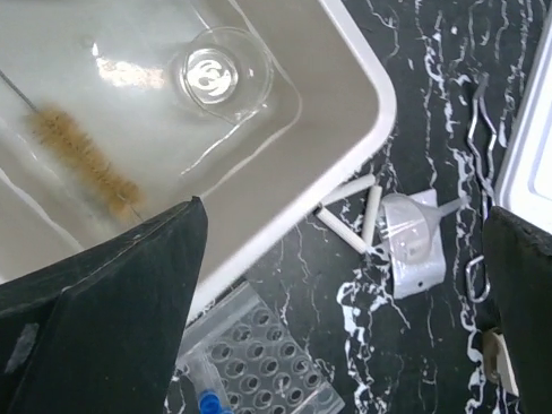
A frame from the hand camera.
The left-right offset of the brown-tipped brush at 62,136 with respect to the end effector is 0.189m left.
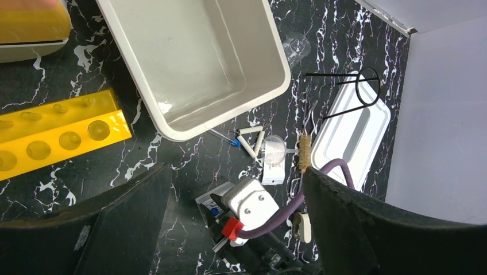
The left-right offset of the yellow tube rack at 54,131 with respect to the end effector is 0.211m left.
